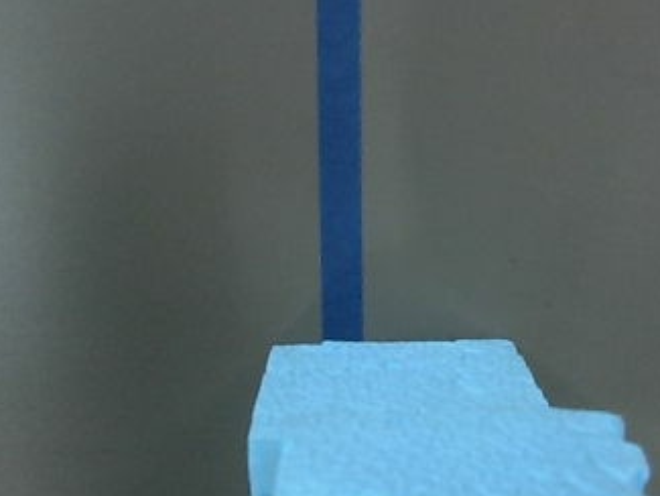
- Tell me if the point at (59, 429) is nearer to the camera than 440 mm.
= Yes
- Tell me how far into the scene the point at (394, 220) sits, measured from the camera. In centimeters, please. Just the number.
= 22.4
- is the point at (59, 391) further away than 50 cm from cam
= No
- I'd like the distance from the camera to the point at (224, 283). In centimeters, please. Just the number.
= 22.9
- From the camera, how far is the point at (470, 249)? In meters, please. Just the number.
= 0.225
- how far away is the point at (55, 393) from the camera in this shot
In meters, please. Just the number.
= 0.237
